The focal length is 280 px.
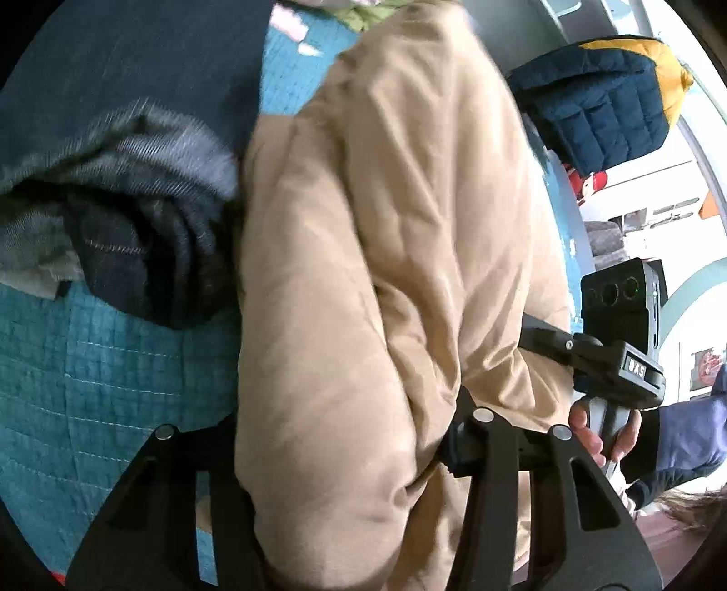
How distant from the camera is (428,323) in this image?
78 millimetres

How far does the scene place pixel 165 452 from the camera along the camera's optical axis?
55 mm

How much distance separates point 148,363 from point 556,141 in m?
1.271

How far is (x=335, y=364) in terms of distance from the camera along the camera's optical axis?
0.204ft

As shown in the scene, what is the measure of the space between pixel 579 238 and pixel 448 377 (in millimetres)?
1297

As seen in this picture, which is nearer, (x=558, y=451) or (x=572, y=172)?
(x=558, y=451)

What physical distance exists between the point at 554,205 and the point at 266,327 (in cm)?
112.6

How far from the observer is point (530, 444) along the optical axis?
6.7 cm

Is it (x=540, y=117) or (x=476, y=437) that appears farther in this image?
(x=540, y=117)

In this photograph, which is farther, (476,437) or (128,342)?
(128,342)

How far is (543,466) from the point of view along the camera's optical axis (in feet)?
0.196

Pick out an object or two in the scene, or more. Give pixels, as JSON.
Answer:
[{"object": "folded tan garment", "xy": [386, 272]}]

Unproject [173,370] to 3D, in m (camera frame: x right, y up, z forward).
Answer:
(-0.096, -0.039, 0.112)

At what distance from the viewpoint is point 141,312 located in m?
0.105

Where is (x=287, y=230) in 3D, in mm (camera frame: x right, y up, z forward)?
(-20, 17, 71)

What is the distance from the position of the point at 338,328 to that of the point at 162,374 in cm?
10.8

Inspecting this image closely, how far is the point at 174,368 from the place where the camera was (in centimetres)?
11.3

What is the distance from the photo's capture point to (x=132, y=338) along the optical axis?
102mm
